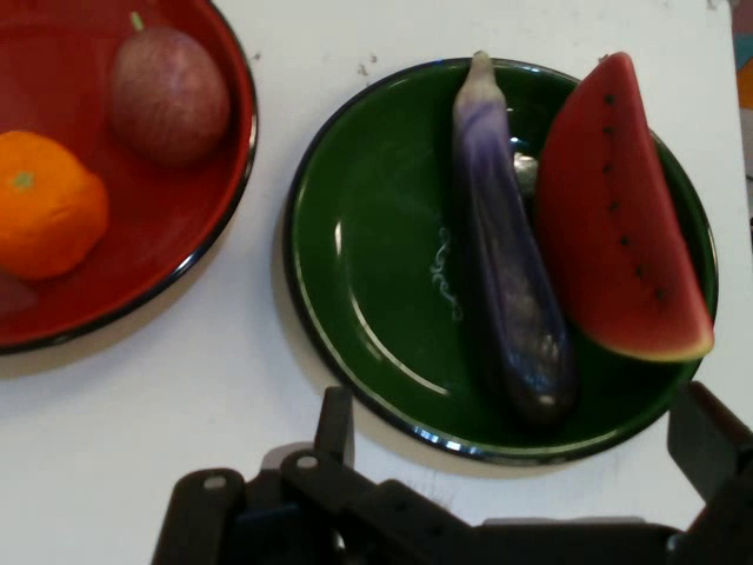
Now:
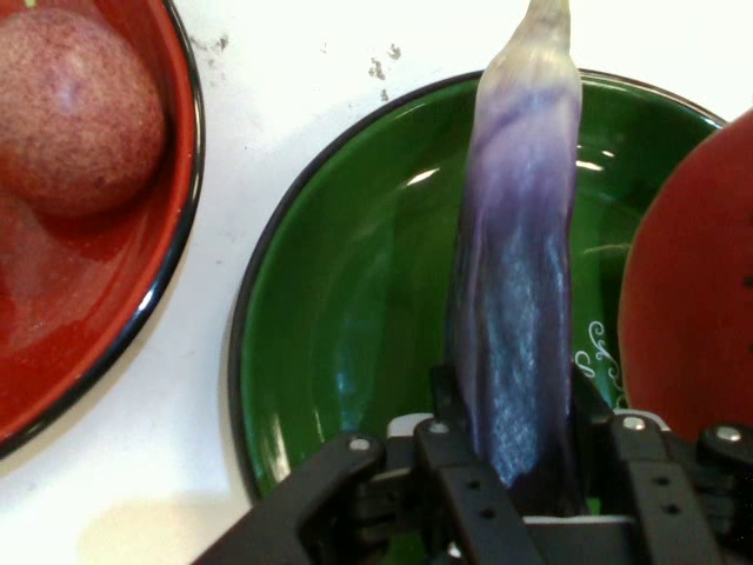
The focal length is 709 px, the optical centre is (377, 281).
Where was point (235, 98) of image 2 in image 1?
[268, 90]
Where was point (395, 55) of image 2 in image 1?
[374, 60]
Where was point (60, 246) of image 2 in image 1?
[162, 186]
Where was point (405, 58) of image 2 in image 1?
[380, 60]
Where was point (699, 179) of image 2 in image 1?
[570, 114]
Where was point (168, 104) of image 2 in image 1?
[232, 88]
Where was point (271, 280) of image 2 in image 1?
[307, 193]
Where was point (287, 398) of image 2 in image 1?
[321, 269]
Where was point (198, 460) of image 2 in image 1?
[263, 317]
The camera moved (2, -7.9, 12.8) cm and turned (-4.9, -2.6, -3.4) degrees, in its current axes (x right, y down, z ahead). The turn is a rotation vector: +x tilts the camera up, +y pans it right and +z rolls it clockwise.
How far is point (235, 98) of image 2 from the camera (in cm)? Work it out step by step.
Same point in image 1: (268, 90)
Lens distortion: small
Corrected for the turn = (268, 90) rotated by (4.9, 2.6, 3.4) degrees = (312, 19)
Shift in y = 19 - 98 = -79 px
Pixels from centre = 19 - 281 = -262 px
Depth = (focal length * move down - pixels from centre * move ahead) / shift = (709 * (-7.9) - (-262) * 12.8) / (-79) = (-5601.1 - (-3353.6)) / (-79) = -2247.5 / (-79) = 28.4 cm
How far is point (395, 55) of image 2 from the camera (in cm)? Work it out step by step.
Same point in image 1: (374, 60)
Lens distortion: small
Corrected for the turn = (374, 60) rotated by (4.9, 2.6, 3.4) degrees = (422, -8)
Shift in y = -8 - 55 = -63 px
Pixels from centre = -8 - 281 = -289 px
Depth = (focal length * move down - pixels from centre * move ahead) / shift = (709 * (-7.9) - (-289) * 12.8) / (-63) = (-5601.1 - (-3699.2)) / (-63) = -1901.9 / (-63) = 30.2 cm
